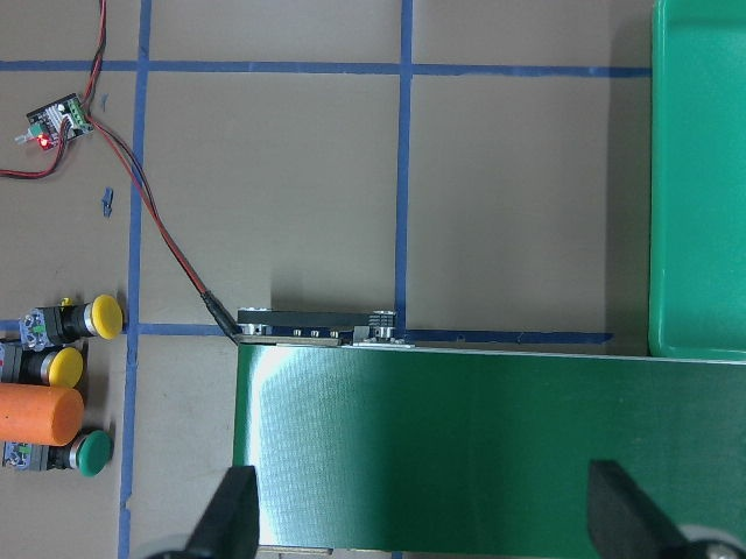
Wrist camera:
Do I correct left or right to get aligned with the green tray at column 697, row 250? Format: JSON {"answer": "right"}
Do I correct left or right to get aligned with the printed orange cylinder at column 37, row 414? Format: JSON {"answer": "left"}
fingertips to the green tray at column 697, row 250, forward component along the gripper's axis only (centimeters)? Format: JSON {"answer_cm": 32.6}
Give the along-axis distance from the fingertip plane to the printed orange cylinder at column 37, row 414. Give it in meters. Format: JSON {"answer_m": 0.251}
